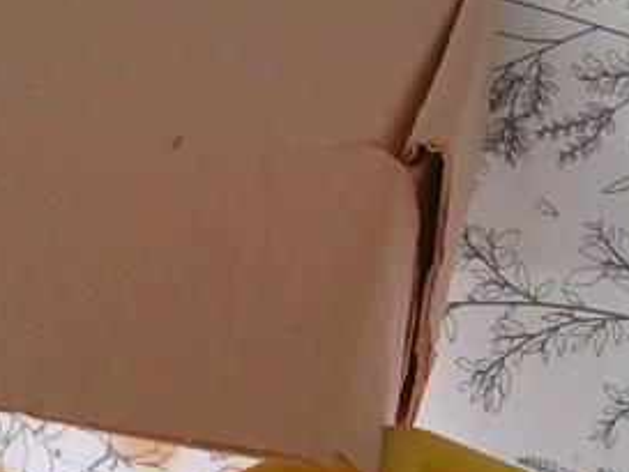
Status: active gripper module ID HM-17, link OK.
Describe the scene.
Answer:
A plain brown cardboard box fills most of the view, with a gap along its right-hand corner. It is on a white surface printed with dark outlines of leafy branches. Yellow parts of the gripper show at the bottom edge.
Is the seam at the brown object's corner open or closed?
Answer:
Open, with a gap
Depth of the spot at pixel 514,440 from the viewer (m)?
Answer:
Approximately 0.217 metres.
Give the depth of the box at 12,183 relative to the camera. In m, please.
Answer:
About 0.099 metres.
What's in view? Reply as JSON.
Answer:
["brown cardboard box", "white surface with a leafy branch pattern", "yellow gripper fingers"]
What's the depth of the spot at pixel 319,385 in this frame (m)?
Answer:
Looks like 0.082 metres.
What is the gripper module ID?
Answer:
The gripper module ID is HM-17.
If you measured straight from the spot at pixel 312,226 to the box at 12,183 with a ruler, what would you get (m)?
Answer:
approx 0.033 metres
